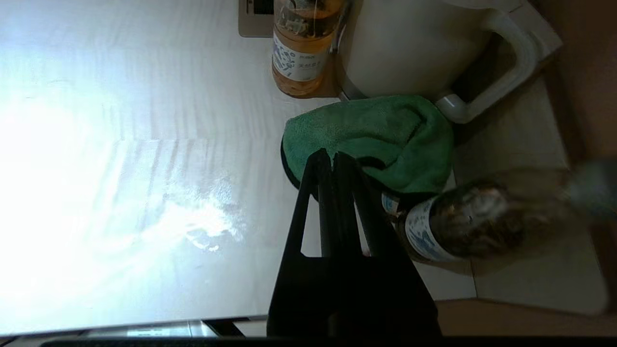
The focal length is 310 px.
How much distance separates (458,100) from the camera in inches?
13.42

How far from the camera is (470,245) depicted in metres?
0.236

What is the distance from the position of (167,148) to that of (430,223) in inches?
11.93

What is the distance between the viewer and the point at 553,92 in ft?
0.857

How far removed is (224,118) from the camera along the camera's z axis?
39.1 cm

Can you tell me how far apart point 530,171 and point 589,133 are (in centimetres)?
10.1

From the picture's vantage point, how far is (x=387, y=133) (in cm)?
34.3

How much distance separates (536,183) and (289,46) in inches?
9.96

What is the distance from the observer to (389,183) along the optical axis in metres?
0.338

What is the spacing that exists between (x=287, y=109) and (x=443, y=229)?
0.793 feet

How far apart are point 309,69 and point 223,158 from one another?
0.147 m

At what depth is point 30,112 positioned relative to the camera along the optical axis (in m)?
0.366

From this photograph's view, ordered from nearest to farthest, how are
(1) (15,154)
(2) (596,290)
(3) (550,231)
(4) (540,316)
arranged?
1. (3) (550,231)
2. (2) (596,290)
3. (4) (540,316)
4. (1) (15,154)

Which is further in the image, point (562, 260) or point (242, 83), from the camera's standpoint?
point (242, 83)

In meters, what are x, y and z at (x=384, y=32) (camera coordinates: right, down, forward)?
(0.071, -0.134, 0.292)

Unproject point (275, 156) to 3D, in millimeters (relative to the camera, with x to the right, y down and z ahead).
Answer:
(-41, -23, 384)

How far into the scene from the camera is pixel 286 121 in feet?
1.311

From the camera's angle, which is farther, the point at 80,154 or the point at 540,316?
the point at 80,154

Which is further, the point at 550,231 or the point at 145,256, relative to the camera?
the point at 145,256

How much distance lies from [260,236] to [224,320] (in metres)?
0.093

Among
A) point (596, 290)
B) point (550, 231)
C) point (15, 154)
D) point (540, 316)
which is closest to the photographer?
point (550, 231)

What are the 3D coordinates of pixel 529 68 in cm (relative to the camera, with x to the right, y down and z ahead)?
(17.5, -8.4, 24.3)

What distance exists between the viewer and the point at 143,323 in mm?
312
